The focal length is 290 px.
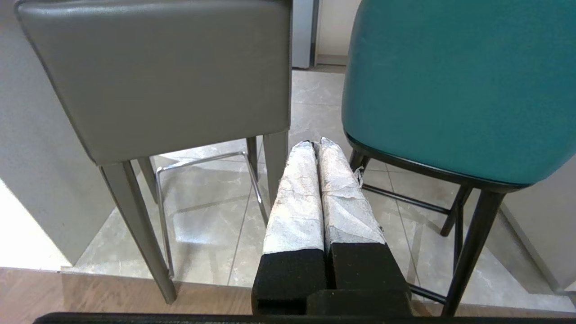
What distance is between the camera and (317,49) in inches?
86.53

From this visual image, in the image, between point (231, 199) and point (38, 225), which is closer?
point (38, 225)

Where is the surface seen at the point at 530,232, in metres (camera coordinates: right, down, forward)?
(0.772, 0.212, 0.919)

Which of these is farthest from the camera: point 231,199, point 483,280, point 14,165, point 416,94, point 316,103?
point 316,103

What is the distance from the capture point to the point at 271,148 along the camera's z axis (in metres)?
0.657

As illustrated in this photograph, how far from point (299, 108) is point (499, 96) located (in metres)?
1.445

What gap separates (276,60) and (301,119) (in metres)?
1.183

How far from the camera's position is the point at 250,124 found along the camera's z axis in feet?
1.951

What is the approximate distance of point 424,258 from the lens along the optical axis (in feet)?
3.325

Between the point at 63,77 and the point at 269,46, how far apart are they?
1.037 ft

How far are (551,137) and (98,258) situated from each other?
119.9 centimetres

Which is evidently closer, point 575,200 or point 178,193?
point 575,200

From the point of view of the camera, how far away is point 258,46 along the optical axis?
0.496 m

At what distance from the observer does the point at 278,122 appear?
616mm

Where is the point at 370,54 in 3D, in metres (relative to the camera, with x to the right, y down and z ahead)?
(0.119, -0.162, 0.425)

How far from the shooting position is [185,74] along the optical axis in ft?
1.586

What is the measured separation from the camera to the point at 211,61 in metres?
0.485

